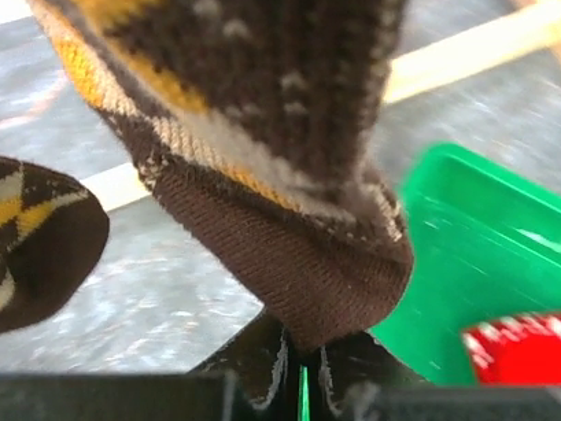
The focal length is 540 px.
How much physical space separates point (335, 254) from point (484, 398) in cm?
5.9

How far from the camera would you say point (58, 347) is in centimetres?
38.6

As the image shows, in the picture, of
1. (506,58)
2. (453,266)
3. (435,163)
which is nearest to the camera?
(435,163)

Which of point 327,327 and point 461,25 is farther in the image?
point 461,25

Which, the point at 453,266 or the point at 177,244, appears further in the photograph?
the point at 177,244

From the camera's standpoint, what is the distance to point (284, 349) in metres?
0.091

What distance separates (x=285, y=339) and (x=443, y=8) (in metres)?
0.454

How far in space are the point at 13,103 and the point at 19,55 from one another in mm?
52

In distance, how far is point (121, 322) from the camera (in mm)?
389

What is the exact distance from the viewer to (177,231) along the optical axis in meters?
0.413

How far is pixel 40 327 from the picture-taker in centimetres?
39.4

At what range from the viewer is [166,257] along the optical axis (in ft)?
1.330

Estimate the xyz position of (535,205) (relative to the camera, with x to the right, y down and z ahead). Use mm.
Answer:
(162, -3, 331)

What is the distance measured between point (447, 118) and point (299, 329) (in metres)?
0.372

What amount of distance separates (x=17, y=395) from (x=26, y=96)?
502mm

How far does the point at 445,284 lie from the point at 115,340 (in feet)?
0.771

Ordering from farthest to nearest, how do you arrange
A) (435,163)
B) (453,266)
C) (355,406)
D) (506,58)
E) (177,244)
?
(506,58), (177,244), (453,266), (435,163), (355,406)

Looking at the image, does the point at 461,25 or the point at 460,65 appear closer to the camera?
the point at 460,65

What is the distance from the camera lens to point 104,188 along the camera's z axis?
1.302ft

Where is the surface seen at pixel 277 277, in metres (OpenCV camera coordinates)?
(0.000, 0.011, 0.092)

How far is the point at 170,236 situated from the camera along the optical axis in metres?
0.412

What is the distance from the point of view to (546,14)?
16.13 inches

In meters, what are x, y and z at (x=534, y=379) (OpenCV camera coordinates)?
(0.140, 0.093, 0.287)
